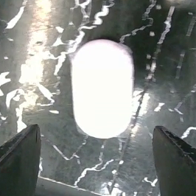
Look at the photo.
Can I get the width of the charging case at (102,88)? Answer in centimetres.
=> Something like 4.1 cm.
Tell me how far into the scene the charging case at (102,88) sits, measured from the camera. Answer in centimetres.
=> It's roughly 18.3 cm from the lens.
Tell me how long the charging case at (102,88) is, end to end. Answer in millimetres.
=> It's 68 mm long.
